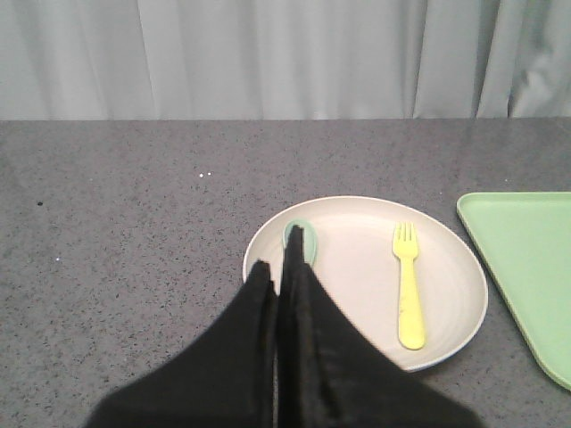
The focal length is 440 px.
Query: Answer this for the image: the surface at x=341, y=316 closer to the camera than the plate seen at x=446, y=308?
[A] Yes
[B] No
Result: A
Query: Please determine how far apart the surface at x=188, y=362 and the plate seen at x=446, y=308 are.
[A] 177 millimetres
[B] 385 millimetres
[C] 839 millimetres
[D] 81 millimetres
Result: B
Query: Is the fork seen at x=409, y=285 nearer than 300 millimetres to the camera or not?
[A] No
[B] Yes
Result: A
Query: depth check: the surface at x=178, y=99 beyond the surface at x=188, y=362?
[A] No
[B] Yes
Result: B
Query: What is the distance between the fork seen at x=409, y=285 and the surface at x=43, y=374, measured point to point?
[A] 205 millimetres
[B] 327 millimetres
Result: B
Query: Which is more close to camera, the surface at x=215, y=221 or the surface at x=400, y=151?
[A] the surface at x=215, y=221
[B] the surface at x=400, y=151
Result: A
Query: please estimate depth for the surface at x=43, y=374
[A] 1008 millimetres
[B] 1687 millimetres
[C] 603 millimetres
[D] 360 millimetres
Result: D
